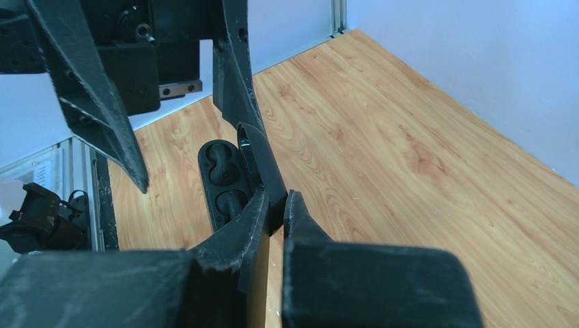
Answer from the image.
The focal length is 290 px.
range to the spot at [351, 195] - 508 mm
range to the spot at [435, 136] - 547 mm
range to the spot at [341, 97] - 648 mm
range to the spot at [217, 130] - 653 mm
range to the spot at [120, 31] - 182 mm
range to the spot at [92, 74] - 146 mm
